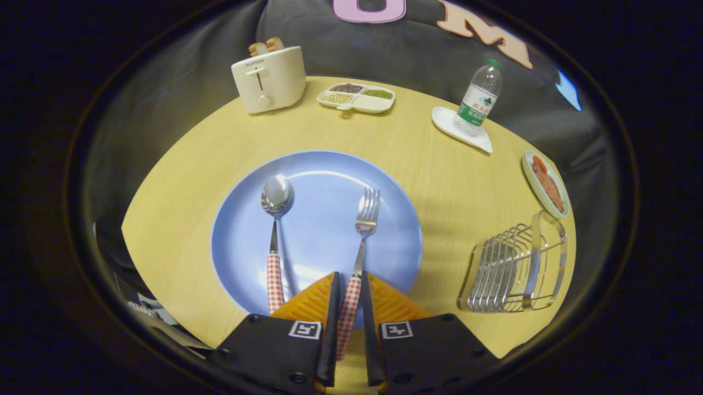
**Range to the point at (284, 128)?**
About 277 mm

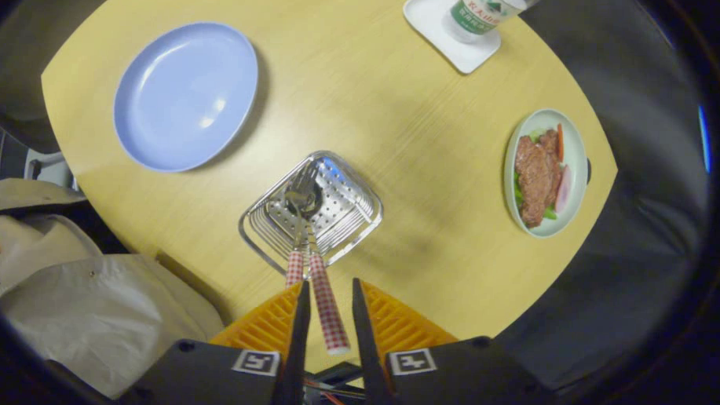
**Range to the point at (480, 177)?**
About 309 mm

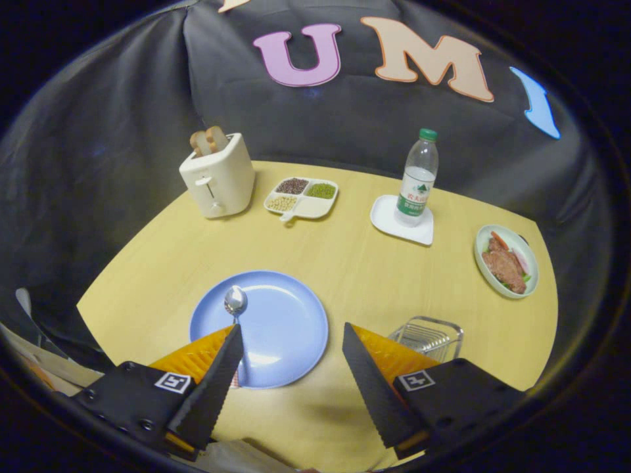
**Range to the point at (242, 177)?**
About 480 mm

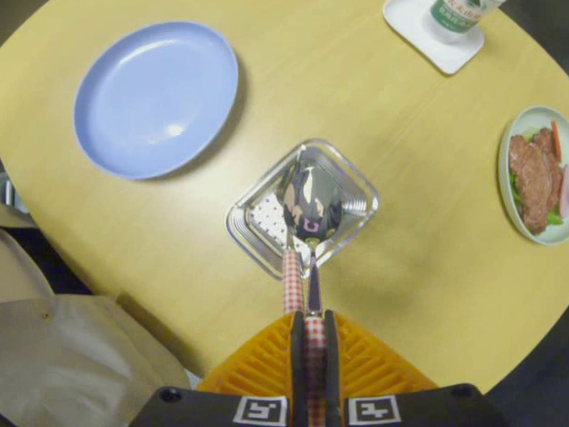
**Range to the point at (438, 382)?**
About 315 mm

